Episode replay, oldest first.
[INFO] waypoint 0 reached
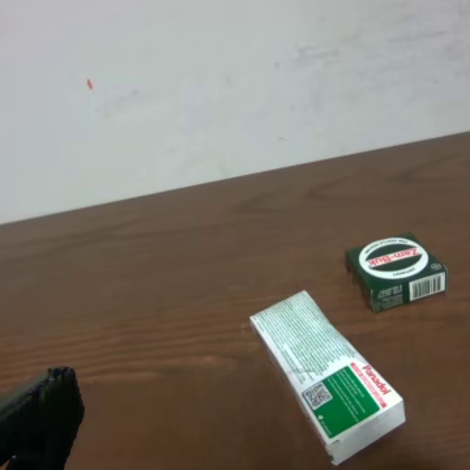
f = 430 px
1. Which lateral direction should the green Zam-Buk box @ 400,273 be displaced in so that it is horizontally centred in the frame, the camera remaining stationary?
left
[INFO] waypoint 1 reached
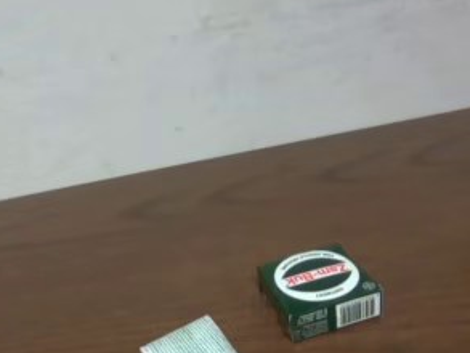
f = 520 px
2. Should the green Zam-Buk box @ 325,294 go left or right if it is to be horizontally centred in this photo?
left
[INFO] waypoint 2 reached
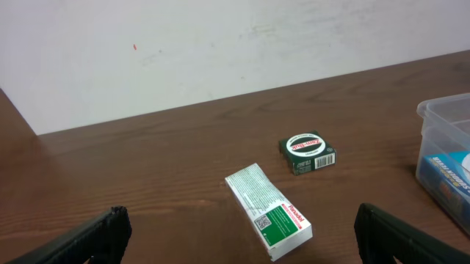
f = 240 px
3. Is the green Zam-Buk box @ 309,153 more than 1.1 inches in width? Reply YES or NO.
YES
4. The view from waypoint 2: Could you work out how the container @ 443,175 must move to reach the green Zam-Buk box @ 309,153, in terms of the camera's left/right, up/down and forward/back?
left: 4.4 inches, up: 0.6 inches and forward: 3.6 inches
